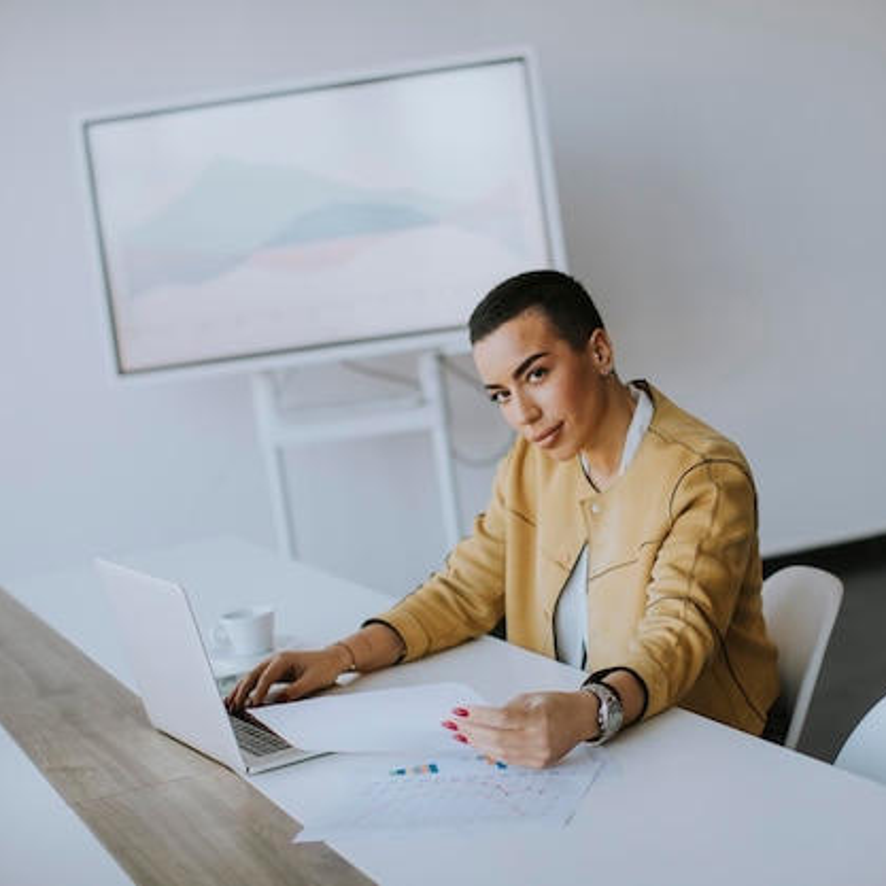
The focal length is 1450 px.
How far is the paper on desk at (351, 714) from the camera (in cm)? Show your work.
Edges: (248, 711), (453, 711)
Real size ≈ 24.0 cm
Size in the image = 453 - 248 = 205 px
Depth = focal length × real size / size in the image = 1450 × 24.0 / 205 = 169.8 cm
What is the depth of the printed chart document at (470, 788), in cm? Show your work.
Edges: (316, 812), (591, 786)
Real size ≈ 28.4 cm
Size in the image = √((591 - 316)² + (812 - 786)²) = 276 px
Depth = focal length × real size / size in the image = 1450 × 28.4 / 276 = 149.2 cm
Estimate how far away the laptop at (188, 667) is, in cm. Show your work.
Edges: (97, 558), (269, 771)
Real size ≈ 32.5 cm
Size in the image = √((269 - 97)² + (771 - 558)²) = 274 px
Depth = focal length × real size / size in the image = 1450 × 32.5 / 274 = 172.0 cm
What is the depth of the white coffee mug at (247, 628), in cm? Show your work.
Edges: (213, 631), (274, 631)
Real size ≈ 8.9 cm
Size in the image = 274 - 213 = 61 px
Depth = focal length × real size / size in the image = 1450 × 8.9 / 61 = 211.6 cm
